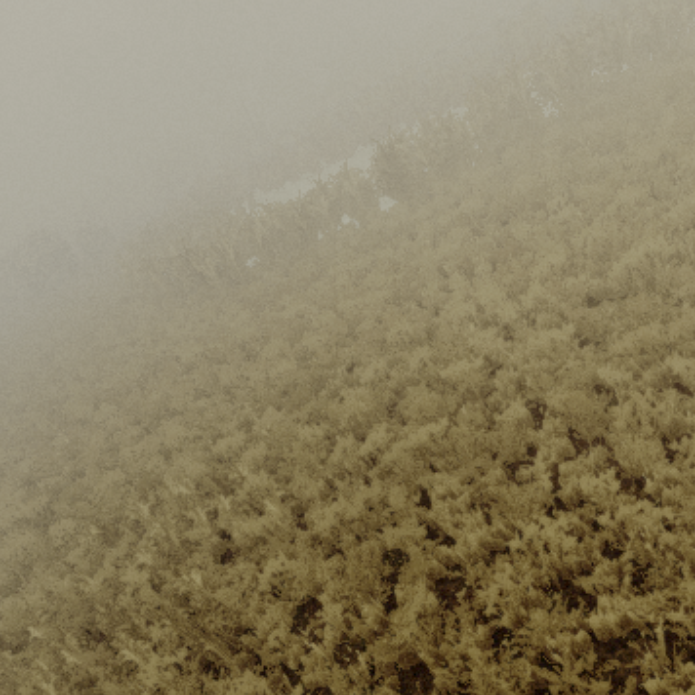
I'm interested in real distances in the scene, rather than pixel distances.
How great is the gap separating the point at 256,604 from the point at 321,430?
300 cm

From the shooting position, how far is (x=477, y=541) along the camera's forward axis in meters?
6.39

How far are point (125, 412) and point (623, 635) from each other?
13.3 m

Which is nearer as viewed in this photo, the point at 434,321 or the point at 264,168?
the point at 434,321

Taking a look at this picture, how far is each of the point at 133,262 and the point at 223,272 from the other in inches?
377

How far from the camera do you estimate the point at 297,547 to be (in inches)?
303

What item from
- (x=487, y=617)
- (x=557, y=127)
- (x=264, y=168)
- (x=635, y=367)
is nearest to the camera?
(x=487, y=617)

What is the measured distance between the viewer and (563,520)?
5556 millimetres

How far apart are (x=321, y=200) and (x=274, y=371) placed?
10.4 m

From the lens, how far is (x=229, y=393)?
14.0 m

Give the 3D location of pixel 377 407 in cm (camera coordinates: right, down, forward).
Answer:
(48, 96, 960)

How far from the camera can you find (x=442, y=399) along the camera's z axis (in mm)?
9133

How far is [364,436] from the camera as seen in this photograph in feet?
32.0

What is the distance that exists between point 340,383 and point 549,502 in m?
5.19

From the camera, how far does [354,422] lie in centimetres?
960

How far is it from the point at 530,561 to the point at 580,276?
5415mm

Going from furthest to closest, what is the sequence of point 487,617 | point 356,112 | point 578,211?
point 356,112, point 578,211, point 487,617

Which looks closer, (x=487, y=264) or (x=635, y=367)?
(x=635, y=367)

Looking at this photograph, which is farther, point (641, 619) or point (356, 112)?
point (356, 112)

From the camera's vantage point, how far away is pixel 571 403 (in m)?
7.45

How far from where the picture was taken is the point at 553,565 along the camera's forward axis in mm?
5652
